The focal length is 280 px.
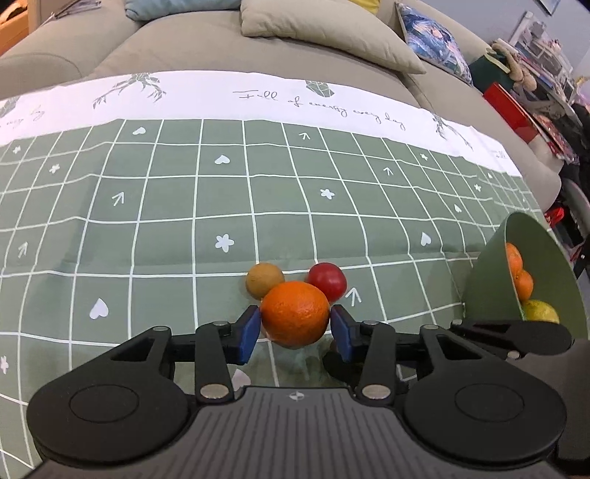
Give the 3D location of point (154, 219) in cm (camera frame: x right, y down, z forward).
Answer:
(-11.3, -2.1, 19.6)

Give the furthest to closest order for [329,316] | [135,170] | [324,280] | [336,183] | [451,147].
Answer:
1. [451,147]
2. [336,183]
3. [135,170]
4. [324,280]
5. [329,316]

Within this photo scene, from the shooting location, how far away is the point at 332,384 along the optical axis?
0.550 ft

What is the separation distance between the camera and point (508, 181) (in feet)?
1.440

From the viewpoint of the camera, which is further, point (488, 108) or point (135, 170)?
point (488, 108)

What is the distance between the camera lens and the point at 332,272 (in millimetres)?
189

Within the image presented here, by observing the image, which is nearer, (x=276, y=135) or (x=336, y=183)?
(x=336, y=183)

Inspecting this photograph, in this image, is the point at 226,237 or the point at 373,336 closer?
the point at 373,336

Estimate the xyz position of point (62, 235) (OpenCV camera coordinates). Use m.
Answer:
(-0.189, -0.008, 0.162)

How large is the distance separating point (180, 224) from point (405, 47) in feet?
2.267

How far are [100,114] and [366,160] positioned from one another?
33.8 centimetres

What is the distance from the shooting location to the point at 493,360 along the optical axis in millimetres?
61

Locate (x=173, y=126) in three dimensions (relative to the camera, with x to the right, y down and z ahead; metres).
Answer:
(-0.135, -0.131, 0.261)

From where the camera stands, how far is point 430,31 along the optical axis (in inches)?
27.52

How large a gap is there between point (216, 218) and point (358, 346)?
0.155 m

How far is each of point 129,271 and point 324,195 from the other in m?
0.179

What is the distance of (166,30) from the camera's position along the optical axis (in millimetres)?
436

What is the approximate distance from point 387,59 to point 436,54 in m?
0.435

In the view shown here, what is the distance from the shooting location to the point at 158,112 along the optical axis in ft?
0.886

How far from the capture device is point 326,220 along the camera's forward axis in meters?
0.234

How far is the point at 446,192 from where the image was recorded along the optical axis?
0.324 metres

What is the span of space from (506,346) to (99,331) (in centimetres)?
25.2

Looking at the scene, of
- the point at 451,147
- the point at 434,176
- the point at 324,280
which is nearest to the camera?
the point at 324,280
